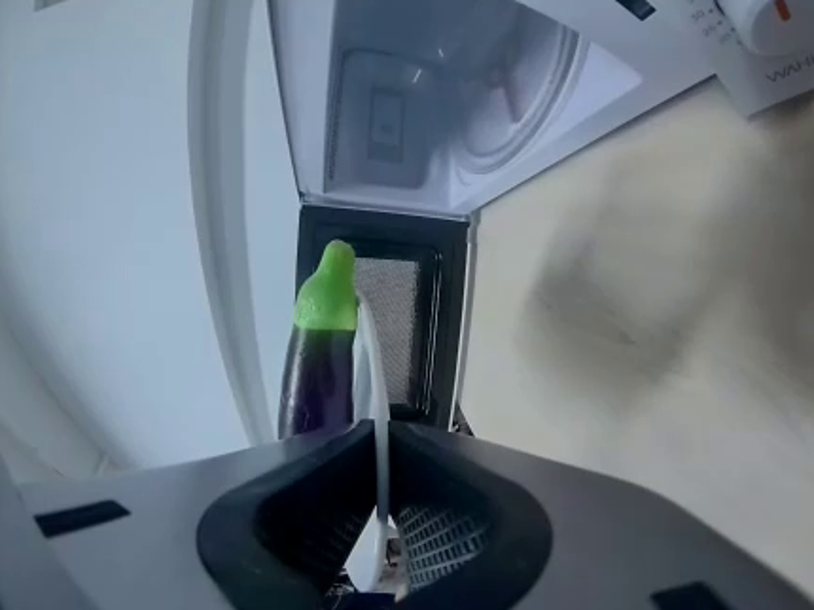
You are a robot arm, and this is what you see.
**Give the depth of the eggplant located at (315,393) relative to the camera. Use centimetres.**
12.2 cm

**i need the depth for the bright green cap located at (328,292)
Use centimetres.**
11.9 cm

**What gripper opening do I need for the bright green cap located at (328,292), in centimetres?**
2.1 cm

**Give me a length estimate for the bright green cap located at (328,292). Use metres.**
0.034 m

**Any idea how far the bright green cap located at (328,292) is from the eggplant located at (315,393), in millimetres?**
46 mm

